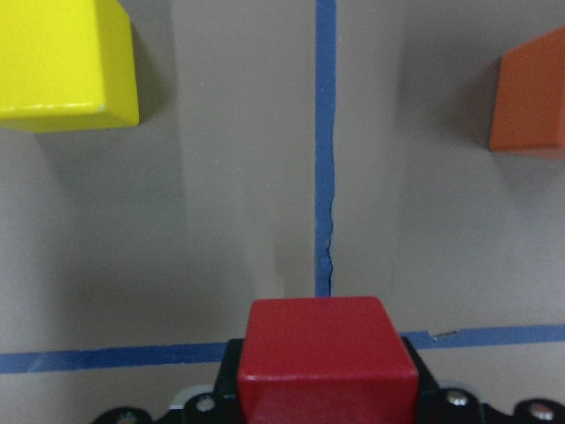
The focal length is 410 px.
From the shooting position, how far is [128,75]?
6.84 inches

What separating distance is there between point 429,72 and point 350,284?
4.36 inches

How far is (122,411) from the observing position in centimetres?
10.3

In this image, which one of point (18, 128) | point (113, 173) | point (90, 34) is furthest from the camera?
point (113, 173)

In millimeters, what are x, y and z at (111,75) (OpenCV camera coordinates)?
(-62, -50, 149)

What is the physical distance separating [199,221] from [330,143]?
0.073m

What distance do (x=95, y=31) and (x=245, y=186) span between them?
0.088 meters

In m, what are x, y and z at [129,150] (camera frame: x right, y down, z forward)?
(-0.070, -0.028, 0.189)

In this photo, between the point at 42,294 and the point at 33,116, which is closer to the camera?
the point at 33,116

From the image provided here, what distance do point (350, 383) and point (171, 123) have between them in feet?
0.449

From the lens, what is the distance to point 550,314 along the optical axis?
0.216m

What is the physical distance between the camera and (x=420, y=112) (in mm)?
200

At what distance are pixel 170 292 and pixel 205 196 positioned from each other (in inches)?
1.93

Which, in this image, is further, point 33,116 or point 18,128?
point 18,128

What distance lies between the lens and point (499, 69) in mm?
200

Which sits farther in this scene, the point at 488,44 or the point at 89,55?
the point at 488,44

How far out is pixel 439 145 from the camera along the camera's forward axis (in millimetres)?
202

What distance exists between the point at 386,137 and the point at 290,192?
0.054m

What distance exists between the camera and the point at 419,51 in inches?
7.74

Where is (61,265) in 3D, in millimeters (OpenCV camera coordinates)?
(-103, 25, 192)

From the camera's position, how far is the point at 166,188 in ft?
0.632

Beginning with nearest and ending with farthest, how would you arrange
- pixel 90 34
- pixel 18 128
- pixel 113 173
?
pixel 90 34, pixel 18 128, pixel 113 173

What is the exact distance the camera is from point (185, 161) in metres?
0.192
